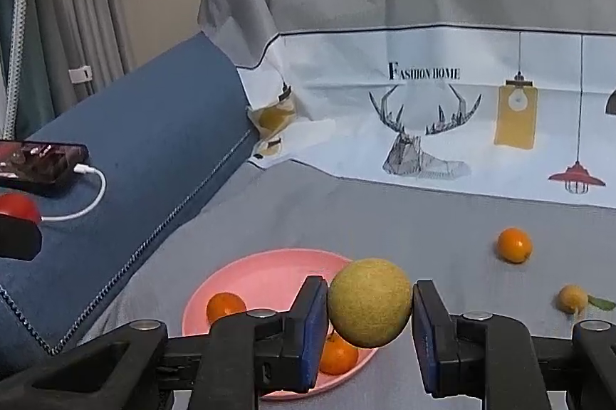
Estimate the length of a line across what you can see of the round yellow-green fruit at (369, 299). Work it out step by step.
Real size ~ 2.4 cm
Edge pixels: (368, 348), (371, 258)
Size in the image = sqrt((371 - 368)**2 + (348 - 258)**2) = 90 px
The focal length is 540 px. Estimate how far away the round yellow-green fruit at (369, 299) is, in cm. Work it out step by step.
Depth = focal length * real size / size in the image = 540 * 2.4 / 90 = 14.4 cm
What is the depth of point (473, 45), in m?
0.800
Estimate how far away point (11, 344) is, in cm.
36.5
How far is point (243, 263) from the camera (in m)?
0.555
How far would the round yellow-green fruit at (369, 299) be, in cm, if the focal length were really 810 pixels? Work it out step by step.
Depth = focal length * real size / size in the image = 810 * 2.4 / 90 = 21.6 cm
